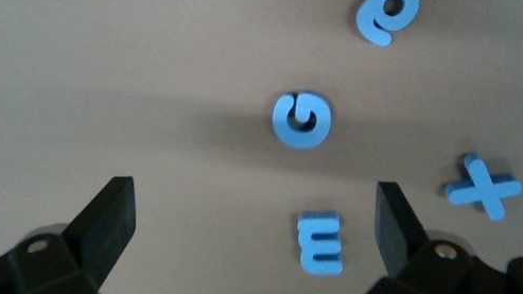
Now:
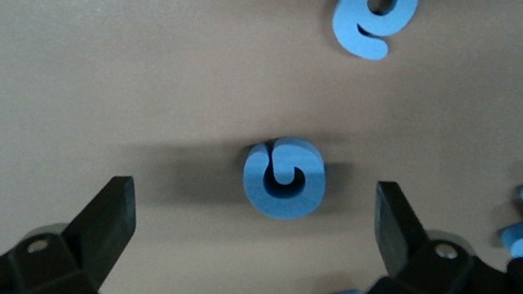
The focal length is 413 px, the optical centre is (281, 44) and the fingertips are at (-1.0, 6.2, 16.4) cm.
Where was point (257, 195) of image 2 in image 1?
[280, 126]
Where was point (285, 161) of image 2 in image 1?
[305, 106]
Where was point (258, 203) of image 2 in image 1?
[280, 132]
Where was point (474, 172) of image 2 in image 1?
[434, 138]
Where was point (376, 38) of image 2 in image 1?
[384, 31]
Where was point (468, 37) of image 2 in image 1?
[447, 42]
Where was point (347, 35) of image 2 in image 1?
[365, 25]
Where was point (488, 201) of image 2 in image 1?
[440, 161]
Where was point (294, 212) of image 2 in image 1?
[304, 143]
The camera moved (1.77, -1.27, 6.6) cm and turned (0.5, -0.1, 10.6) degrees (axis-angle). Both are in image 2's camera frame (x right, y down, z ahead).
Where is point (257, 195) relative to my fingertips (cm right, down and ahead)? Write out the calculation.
In image 1: (280, 126)
Lens distortion: small
Corrected for the turn = (280, 126) rotated by (-0.5, 0.1, -10.6) degrees = (296, 128)
Disparity in y = 128 - 195 = -67 px
Pixels from centre = 128 - 44 = 84 px
Depth = (focal length × move down - pixels from centre × move ahead) / disparity = (413 × (-1.27) - 84 × 6.6) / (-67) = (-524.51 - 554.4) / (-67) = -1078.91 / (-67) = 16.1 cm
Right of the camera = (x - centre x) × depth / focal length = (257 - 281) × 16.1 / 413 = -0.9 cm
Down from the camera = (y - centre y) × depth / focal length = (195 - 44) × 16.1 / 413 = 5.9 cm
Offset = (right, down, depth) - fingertips = (-0.9, 5.9, 16.1) - (-1.0, 6.2, 16.4) = (0.1, -0.3, -0.3) cm
Between the fingers? yes
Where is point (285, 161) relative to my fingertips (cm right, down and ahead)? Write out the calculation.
In image 1: (305, 106)
Lens distortion: small
Corrected for the turn = (305, 106) rotated by (-0.5, 0.1, -10.6) degrees = (317, 104)
Disparity in y = 104 - 161 = -57 px
Pixels from centre = 104 - 44 = 60 px
Depth = (focal length × move down - pixels from centre × move ahead) / disparity = (413 × (-1.27) - 60 × 6.6) / (-57) = (-524.51 - 396) / (-57) = -920.51 / (-57) = 16.1 cm
Right of the camera = (x - centre x) × depth / focal length = (285 - 281) × 16.1 / 413 = 0.2 cm
Down from the camera = (y - centre y) × depth / focal length = (161 - 44) × 16.1 / 413 = 4.6 cm
Offset = (right, down, depth) - fingertips = (0.2, 4.6, 16.1) - (-1.0, 6.2, 16.4) = (1.2, -1.6, -0.3) cm
Between the fingers? maybe
